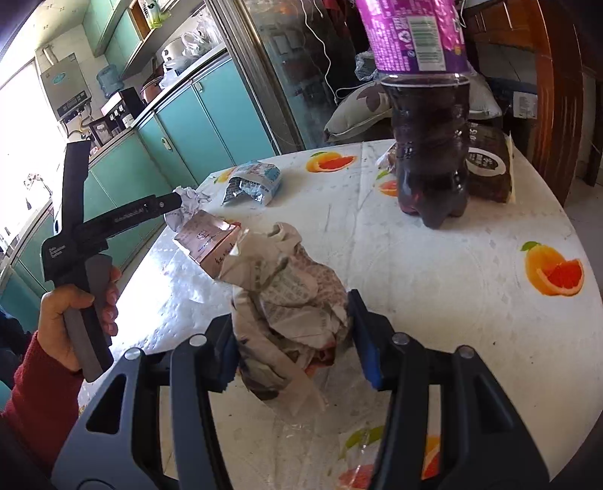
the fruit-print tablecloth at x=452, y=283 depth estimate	5.1 in
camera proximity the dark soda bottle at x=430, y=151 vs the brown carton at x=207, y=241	the dark soda bottle
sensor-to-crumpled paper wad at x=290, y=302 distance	3.6 in
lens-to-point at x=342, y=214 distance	8.5 in
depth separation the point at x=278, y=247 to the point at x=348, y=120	18.1 in
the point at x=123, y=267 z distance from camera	50.0 in
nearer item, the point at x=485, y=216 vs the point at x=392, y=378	the point at x=392, y=378
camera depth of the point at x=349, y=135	23.5 in
